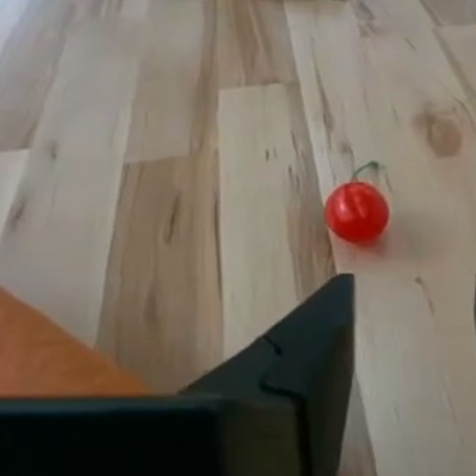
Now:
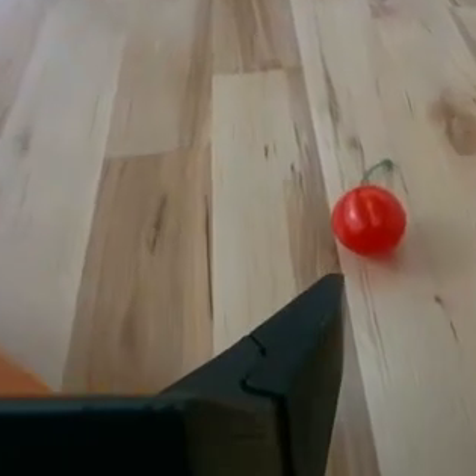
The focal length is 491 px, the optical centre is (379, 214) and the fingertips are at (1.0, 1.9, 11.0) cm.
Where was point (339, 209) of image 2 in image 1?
[330, 202]
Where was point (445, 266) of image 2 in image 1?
[424, 252]
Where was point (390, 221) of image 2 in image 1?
[375, 212]
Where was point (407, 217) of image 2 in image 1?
[390, 209]
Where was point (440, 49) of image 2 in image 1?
[423, 64]
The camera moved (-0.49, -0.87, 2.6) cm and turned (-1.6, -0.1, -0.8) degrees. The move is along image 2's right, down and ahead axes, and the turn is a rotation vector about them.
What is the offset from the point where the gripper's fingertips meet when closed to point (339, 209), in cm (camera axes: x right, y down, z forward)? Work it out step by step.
Same point in image 1: (330, 202)
Lens distortion: small
With the camera's turn undone = (330, 202) rotated by (1.6, 0.1, 0.8) degrees = (331, 188)
Parallax in y = 188 − 209 = -21 px
Pixels from centre = 188 − 214 = -26 px
Depth = (focal length × move down − pixels from centre × move ahead) / parallax = (491 × (-0.87) − (-26) × 2.6) / (-21) = (-427.17 − (-67.6)) / (-21) = -359.57 / (-21) = 17.1 cm
Right of the camera = (x − centre x) × depth / focal length = (339 − 379) × 17.1 / 491 = -1.4 cm
Down from the camera = (y − centre y) × depth / focal length = (209 − 214) × 17.1 / 491 = -0.2 cm
From the fingertips = (right, down, depth) − fingertips = (-1.4, -0.2, 17.1) − (1.0, 1.9, 11.0) = (-2.4, -2.1, 6.1) cm
Between the fingers? no
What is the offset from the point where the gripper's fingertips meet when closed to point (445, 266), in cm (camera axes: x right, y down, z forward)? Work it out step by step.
Same point in image 1: (424, 252)
Lens distortion: small
With the camera's turn undone = (424, 252) rotated by (1.6, 0.1, 0.8) degrees = (424, 239)
Parallax in y = 239 − 266 = -27 px
Pixels from centre = 239 − 214 = 25 px
Depth = (focal length × move down − pixels from centre × move ahead) / parallax = (491 × (-0.87) − 25 × 2.6) / (-27) = (-427.17 − 65) / (-27) = -492.17 / (-27) = 18.2 cm
Right of the camera = (x − centre x) × depth / focal length = (445 − 379) × 18.2 / 491 = 2.4 cm
Down from the camera = (y − centre y) × depth / focal length = (266 − 214) × 18.2 / 491 = 1.9 cm
From the fingertips = (right, down, depth) − fingertips = (2.4, 1.9, 18.2) − (1.0, 1.9, 11.0) = (1.4, 0.0, 7.2) cm
Between the fingers? no
